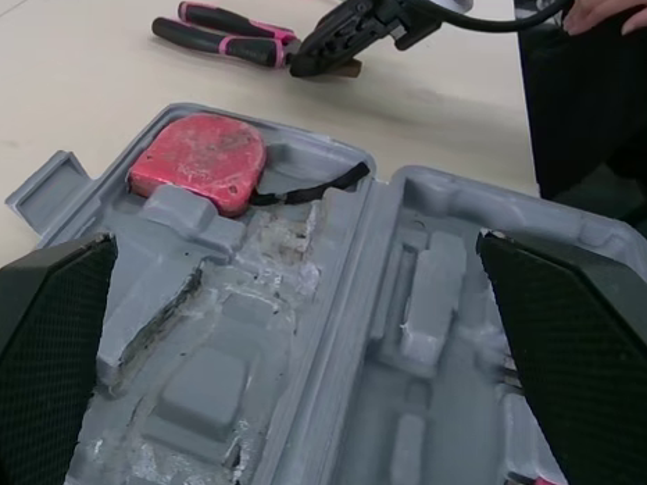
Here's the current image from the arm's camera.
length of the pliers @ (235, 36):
10.6 cm
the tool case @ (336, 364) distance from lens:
19.5 cm
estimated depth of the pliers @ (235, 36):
39.2 cm
